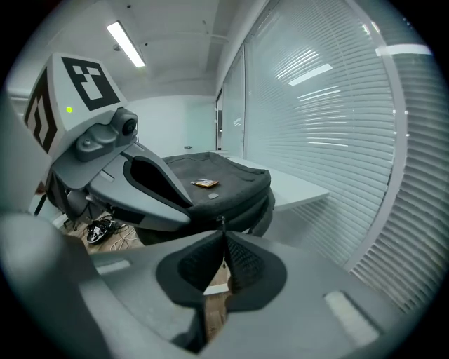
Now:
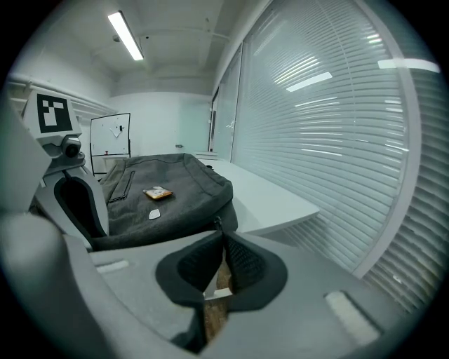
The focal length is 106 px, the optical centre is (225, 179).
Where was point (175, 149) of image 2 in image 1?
[184, 151]
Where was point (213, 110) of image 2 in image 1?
[218, 110]
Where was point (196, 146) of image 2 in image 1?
[205, 147]
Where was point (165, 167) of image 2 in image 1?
[197, 164]
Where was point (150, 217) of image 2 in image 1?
[210, 197]
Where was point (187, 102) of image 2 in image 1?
[192, 103]
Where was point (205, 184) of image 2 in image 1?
[240, 174]
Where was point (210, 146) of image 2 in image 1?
[217, 146]
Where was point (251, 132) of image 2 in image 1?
[262, 130]
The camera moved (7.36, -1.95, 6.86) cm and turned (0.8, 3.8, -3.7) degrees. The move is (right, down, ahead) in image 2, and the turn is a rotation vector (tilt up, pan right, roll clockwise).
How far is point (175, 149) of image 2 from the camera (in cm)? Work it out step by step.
Same point in image 1: (184, 151)
Lens distortion: small
Corrected for the turn = (184, 151) rotated by (-0.8, -3.8, 3.7) degrees = (178, 149)
Shift in x = 178 - 175 = 3 px, too small to triangulate
Depth by eye ≈ 282.2 cm
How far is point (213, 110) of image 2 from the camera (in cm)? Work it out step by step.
Same point in image 1: (218, 110)
Lens distortion: too large to triangulate
Depth by eye ≈ 272.6 cm
